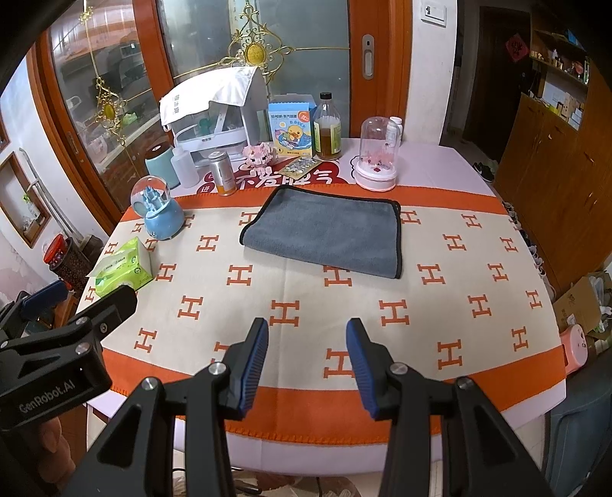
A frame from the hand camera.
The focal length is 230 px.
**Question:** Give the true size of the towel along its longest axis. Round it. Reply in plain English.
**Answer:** Approximately 29 cm.

